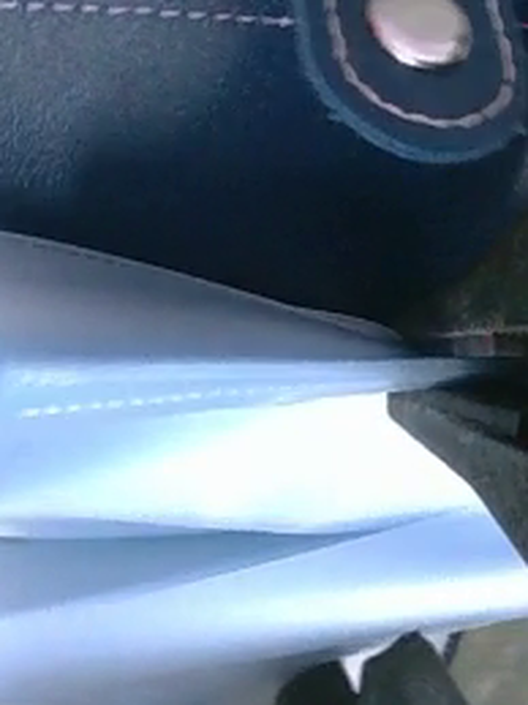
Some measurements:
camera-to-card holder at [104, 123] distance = 12.5 cm
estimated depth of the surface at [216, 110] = 12.7 cm
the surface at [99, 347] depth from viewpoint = 11.6 cm
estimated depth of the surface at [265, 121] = 13.0 cm
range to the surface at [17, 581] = 15.7 cm
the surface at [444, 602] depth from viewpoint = 17.8 cm
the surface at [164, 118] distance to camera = 12.6 cm
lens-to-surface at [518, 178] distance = 14.4 cm
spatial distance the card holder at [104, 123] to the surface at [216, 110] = 1.3 cm
